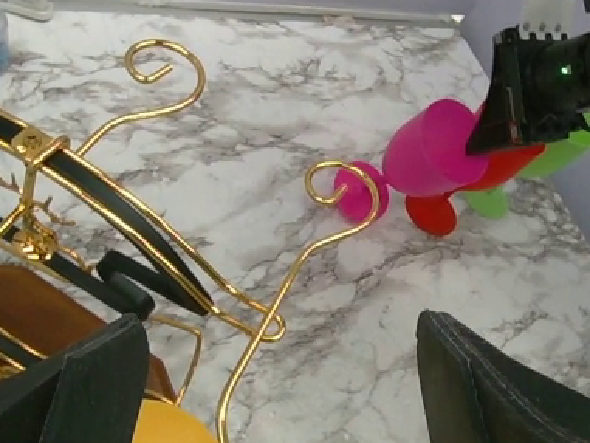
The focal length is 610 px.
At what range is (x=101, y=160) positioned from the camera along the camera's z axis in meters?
0.63

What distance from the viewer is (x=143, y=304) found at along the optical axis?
0.33m

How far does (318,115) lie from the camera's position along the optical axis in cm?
78.5

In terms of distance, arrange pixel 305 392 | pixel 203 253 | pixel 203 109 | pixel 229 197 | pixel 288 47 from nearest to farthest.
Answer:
1. pixel 305 392
2. pixel 203 253
3. pixel 229 197
4. pixel 203 109
5. pixel 288 47

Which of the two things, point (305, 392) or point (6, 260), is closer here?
point (6, 260)

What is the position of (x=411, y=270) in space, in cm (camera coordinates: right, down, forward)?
(13.6, 5.7, 70.5)

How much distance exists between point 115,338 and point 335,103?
2.345 feet

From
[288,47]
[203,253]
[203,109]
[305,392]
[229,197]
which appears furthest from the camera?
[288,47]

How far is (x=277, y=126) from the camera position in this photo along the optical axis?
0.75 m

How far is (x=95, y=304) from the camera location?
543 mm

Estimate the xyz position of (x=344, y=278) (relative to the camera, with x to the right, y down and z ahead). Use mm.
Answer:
(54, 62, 663)

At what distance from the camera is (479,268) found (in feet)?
2.46

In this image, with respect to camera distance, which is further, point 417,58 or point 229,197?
point 417,58

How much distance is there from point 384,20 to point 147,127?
0.47 metres

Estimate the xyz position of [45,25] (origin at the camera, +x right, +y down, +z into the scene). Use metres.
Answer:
(-0.279, -0.219, 0.693)

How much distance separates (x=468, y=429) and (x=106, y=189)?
0.21m

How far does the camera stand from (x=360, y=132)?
2.613ft

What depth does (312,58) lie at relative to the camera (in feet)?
2.75

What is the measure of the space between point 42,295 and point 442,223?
47.0cm

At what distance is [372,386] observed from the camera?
1.982ft

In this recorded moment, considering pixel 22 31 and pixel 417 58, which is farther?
pixel 417 58

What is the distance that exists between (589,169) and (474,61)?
0.26 m

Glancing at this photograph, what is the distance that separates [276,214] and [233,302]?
4.87 inches
